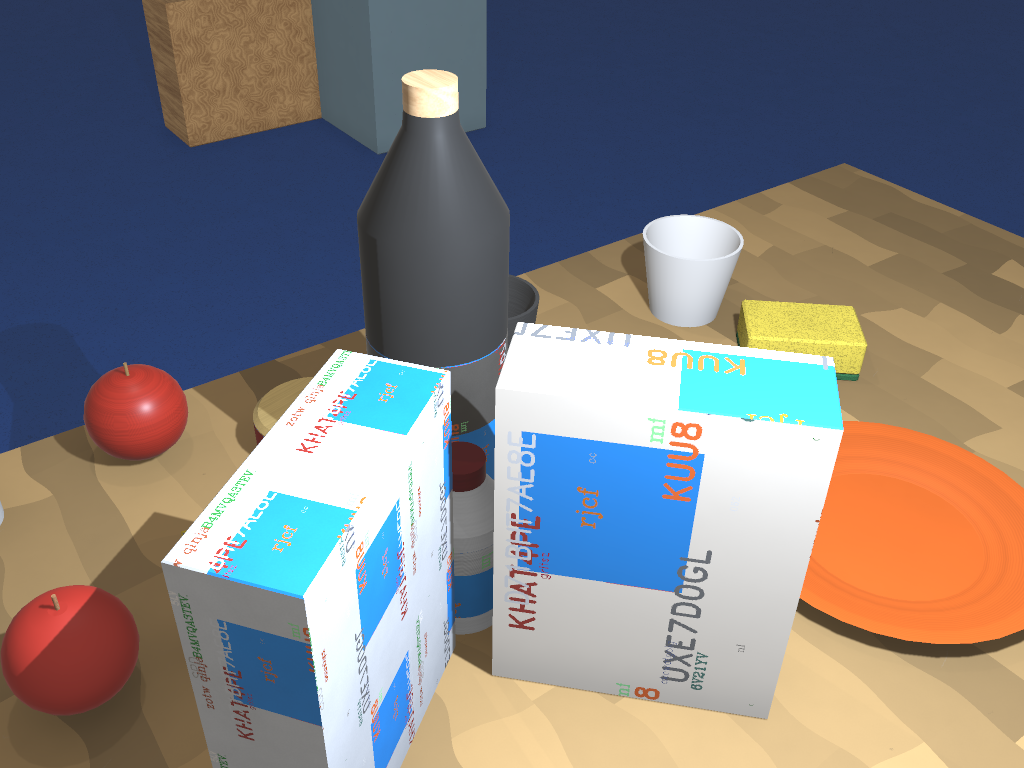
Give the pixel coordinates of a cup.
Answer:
(687, 279)

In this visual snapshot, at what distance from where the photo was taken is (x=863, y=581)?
2.195 feet

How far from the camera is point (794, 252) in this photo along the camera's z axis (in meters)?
1.052

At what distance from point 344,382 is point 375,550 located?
0.090 metres

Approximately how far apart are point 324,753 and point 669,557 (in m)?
0.197

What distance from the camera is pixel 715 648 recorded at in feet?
1.832

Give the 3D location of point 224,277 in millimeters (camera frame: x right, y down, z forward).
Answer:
(-631, -234, 2232)

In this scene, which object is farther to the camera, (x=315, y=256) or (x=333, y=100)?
(x=333, y=100)

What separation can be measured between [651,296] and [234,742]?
59.3 cm

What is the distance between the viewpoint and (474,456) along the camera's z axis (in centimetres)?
58.8

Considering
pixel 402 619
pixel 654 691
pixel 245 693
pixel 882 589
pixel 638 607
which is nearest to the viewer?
pixel 245 693

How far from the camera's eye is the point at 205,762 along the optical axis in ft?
1.821

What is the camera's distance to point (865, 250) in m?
1.059

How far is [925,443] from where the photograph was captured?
771mm

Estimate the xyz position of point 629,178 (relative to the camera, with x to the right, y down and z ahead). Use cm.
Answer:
(31.2, -54.6, 270.3)

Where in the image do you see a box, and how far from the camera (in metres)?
[325,575], 0.397 metres

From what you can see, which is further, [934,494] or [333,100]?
[333,100]

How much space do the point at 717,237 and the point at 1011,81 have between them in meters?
3.003

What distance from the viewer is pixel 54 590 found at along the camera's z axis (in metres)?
0.573
